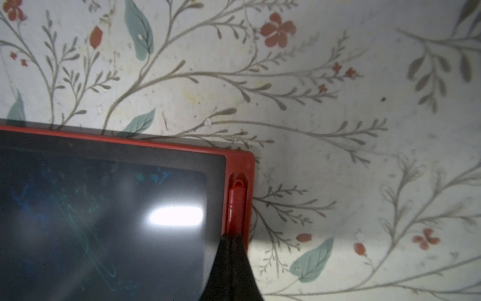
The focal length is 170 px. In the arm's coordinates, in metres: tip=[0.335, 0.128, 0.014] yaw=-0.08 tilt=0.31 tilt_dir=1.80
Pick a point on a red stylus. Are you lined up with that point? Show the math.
Red stylus: at (236, 203)
Going straight down, the gripper lands at: (235, 235)
Error right in the picture ≈ 0.001 m
Error up in the picture ≈ 0.022 m
Picture right, in the arm's axes = (cos(yaw), sin(yaw)) = (cos(-0.08), sin(-0.08)) = (0.997, -0.080)
Picture up, in the arm's axes = (-sin(yaw), cos(yaw)) = (0.080, 0.997)
Move = error right · picture right + error up · picture up = 0.001 · (0.997, -0.080) + 0.022 · (0.080, 0.997) = (0.003, 0.022) m
Target = tip + move = (0.335, 0.128) + (0.003, 0.022) = (0.338, 0.150) m
Length of the move = √(0.003² + 0.022²) = 0.022 m
Lined up (within 0.02 m)? 0.022 ≥ 0.02, so no
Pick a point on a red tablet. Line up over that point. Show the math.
Red tablet: at (240, 161)
Going straight down, the gripper lands at: (235, 235)
Error right in the picture ≈ 0.003 m
Error up in the picture ≈ 0.044 m
Picture right, in the arm's axes = (cos(yaw), sin(yaw)) = (cos(-0.08), sin(-0.08)) = (0.997, -0.080)
Picture up, in the arm's axes = (-sin(yaw), cos(yaw)) = (0.080, 0.997)
Move = error right · picture right + error up · picture up = 0.003 · (0.997, -0.080) + 0.044 · (0.080, 0.997) = (0.007, 0.044) m
Target = tip + move = (0.335, 0.128) + (0.007, 0.044) = (0.342, 0.172) m
Length of the move = √(0.007² + 0.044²) = 0.045 m
Lined up already (within 0.02 m)? 0.045 ≥ 0.02, so no
